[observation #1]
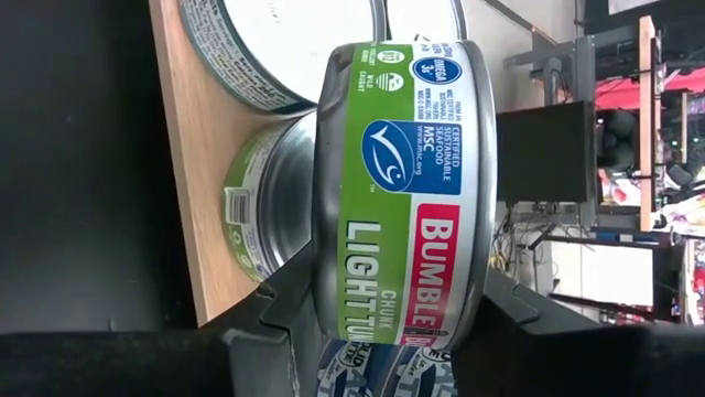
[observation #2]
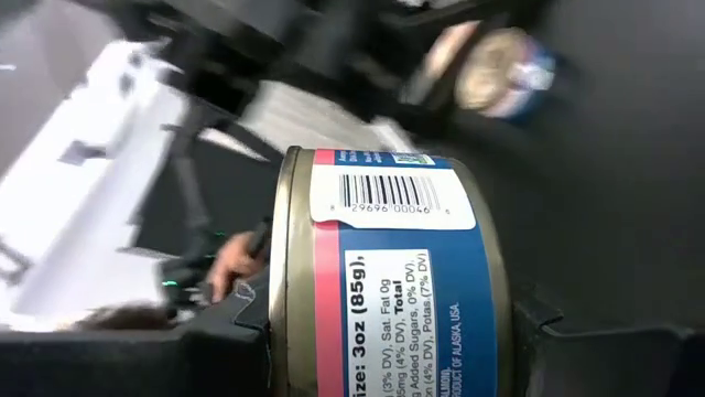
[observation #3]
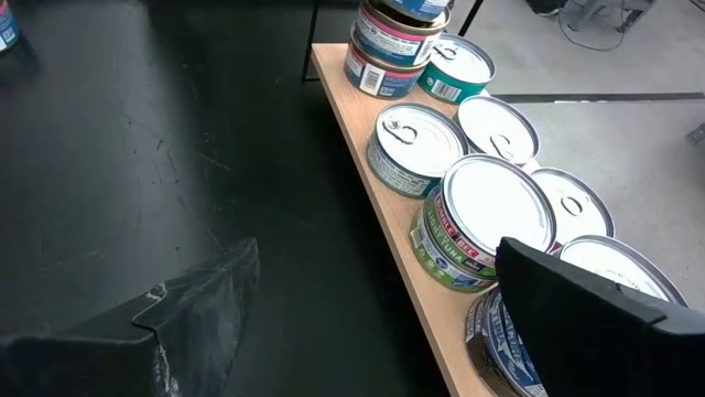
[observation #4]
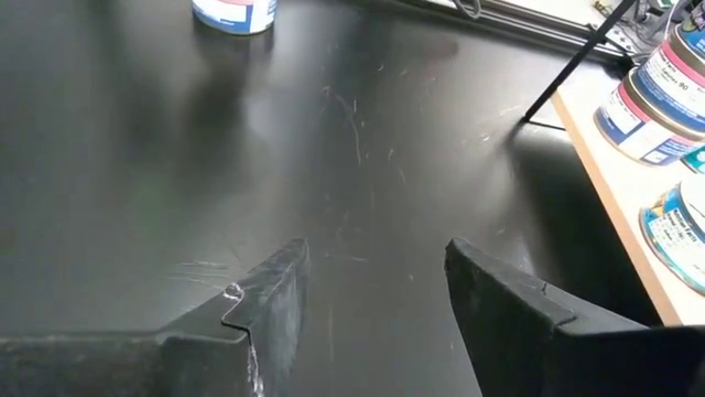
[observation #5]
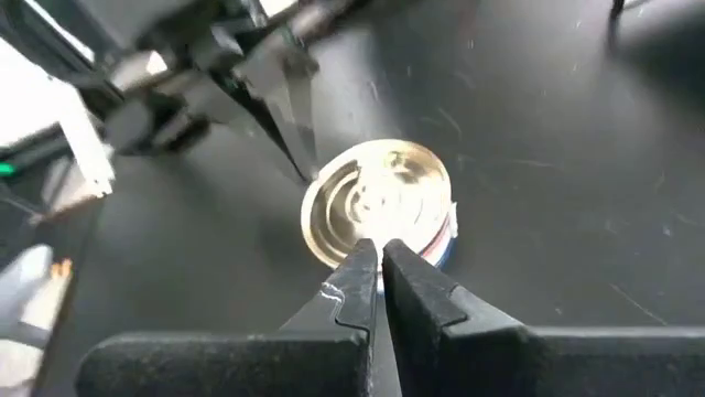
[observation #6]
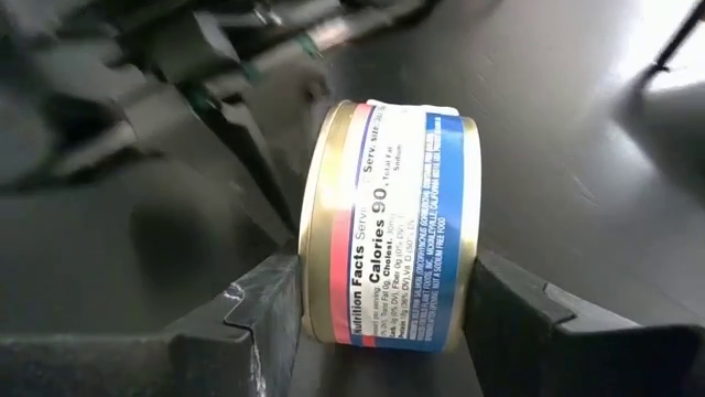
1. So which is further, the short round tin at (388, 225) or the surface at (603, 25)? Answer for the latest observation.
The surface at (603, 25).
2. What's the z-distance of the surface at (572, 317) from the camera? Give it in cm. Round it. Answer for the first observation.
Around 6 cm.
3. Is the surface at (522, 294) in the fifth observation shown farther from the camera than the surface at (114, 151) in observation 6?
Yes.
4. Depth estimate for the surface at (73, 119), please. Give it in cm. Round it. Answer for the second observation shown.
Around 204 cm.
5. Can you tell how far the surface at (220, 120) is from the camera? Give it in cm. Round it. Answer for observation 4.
Around 28 cm.
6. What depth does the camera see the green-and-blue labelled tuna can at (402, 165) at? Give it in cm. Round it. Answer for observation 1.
Around 7 cm.
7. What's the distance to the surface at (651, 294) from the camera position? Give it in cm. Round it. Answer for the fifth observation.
Around 16 cm.
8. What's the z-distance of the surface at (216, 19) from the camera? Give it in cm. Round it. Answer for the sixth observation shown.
Around 12 cm.
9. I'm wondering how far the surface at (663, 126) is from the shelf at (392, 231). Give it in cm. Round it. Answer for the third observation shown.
Around 279 cm.
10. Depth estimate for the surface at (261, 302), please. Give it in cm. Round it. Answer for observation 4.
Around 7 cm.
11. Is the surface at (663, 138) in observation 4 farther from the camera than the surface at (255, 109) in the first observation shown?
Yes.
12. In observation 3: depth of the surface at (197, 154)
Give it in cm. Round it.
Around 34 cm.
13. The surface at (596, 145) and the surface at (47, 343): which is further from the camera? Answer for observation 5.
The surface at (47, 343).
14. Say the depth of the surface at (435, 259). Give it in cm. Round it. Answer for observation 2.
Around 7 cm.
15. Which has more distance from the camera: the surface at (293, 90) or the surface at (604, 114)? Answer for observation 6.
The surface at (604, 114).
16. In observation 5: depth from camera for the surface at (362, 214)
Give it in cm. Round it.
Around 20 cm.
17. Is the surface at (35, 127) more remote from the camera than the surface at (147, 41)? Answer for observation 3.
No.
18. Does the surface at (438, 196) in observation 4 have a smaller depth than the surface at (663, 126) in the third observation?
Yes.
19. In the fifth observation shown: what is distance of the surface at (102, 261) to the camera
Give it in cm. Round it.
Around 32 cm.
